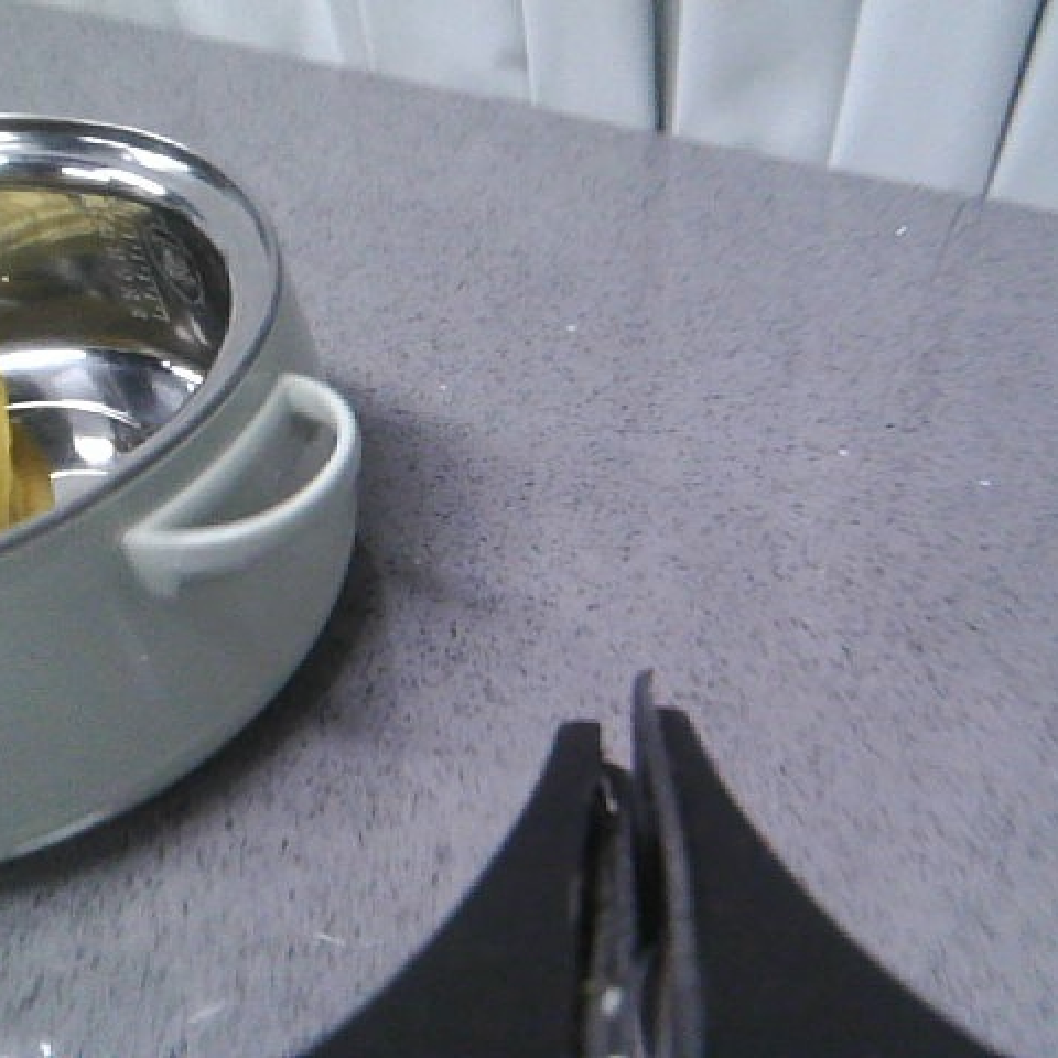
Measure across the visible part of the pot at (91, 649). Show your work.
Physical size ≈ 22.6 cm
Edge pixels: (133, 131), (133, 803)
Size in the image = 803 − 131 = 672 px
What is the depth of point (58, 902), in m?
0.334
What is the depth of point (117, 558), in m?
0.273
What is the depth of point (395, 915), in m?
0.332
